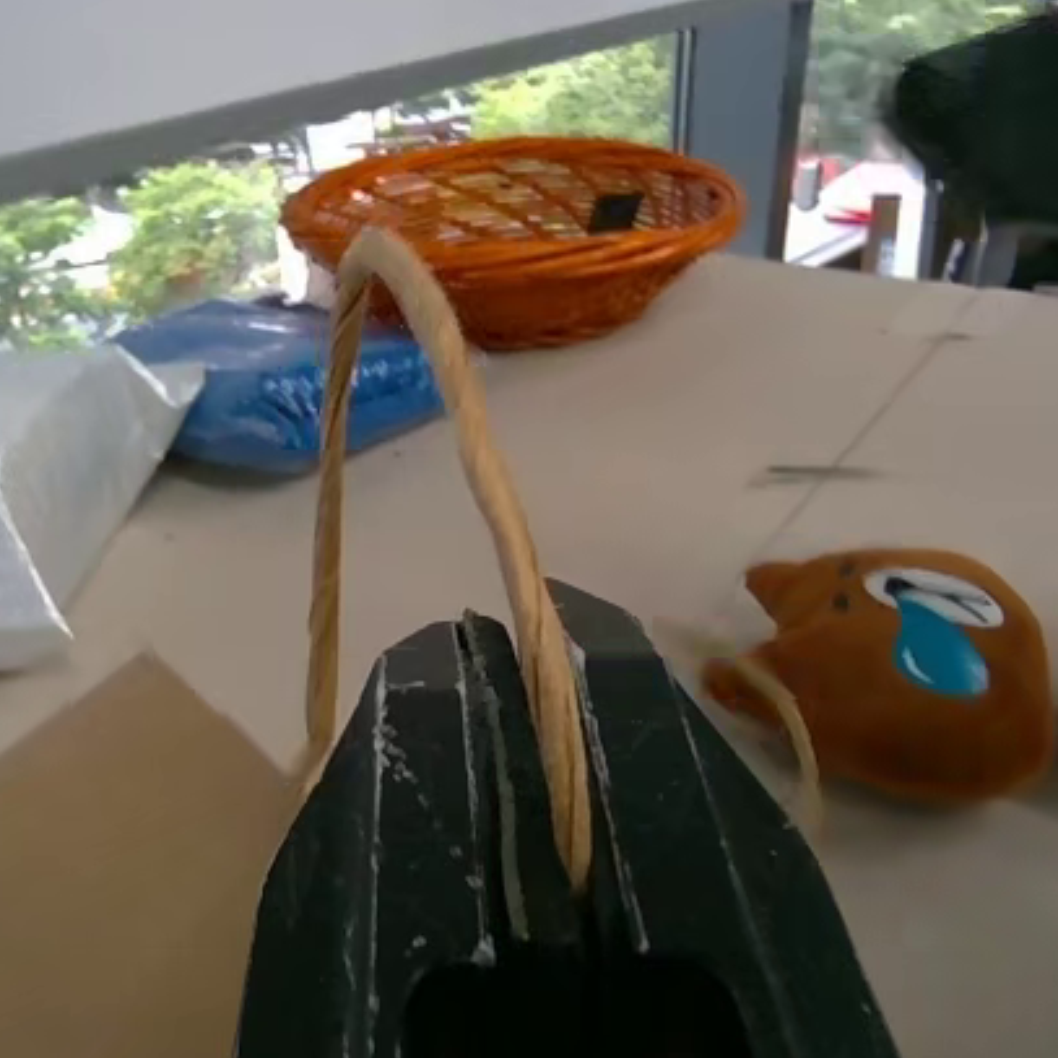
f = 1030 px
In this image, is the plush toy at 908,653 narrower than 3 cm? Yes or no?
no

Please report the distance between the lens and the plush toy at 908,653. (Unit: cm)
28.4 cm

